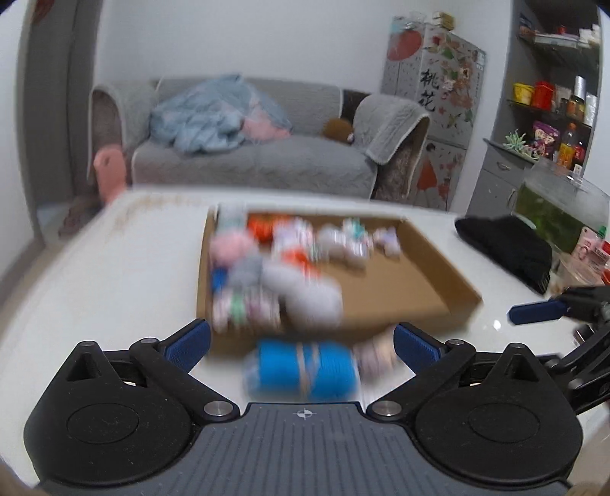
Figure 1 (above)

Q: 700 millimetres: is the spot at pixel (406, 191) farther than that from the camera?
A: Yes
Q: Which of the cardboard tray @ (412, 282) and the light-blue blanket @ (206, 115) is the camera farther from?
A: The light-blue blanket
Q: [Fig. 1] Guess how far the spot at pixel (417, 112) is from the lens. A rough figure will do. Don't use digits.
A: One thousand eighty-nine millimetres
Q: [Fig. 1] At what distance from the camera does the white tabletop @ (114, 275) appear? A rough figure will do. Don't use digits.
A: Three hundred eleven millimetres
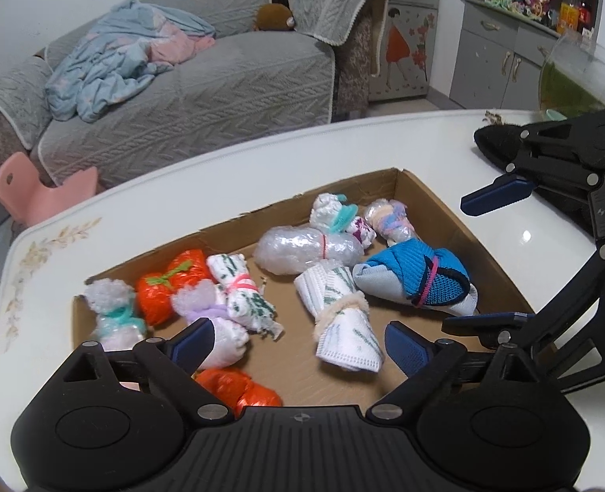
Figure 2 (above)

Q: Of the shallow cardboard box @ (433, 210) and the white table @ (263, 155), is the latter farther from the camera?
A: Yes
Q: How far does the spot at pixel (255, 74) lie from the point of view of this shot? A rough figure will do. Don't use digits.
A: Eight hundred fifty-seven millimetres
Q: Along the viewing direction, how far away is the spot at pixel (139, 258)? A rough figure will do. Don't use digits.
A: Two hundred fifteen millimetres
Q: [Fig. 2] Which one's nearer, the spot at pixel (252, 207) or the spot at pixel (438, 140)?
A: The spot at pixel (252, 207)
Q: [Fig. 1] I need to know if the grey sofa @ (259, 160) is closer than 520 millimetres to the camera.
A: No
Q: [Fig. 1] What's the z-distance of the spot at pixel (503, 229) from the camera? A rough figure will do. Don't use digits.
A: Five hundred two millimetres
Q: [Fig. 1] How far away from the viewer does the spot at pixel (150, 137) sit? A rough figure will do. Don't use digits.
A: One thousand one hundred ninety-four millimetres
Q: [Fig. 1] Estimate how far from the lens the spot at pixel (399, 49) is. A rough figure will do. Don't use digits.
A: One thousand three hundred thirteen millimetres
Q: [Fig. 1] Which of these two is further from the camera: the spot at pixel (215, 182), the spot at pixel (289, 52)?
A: The spot at pixel (289, 52)
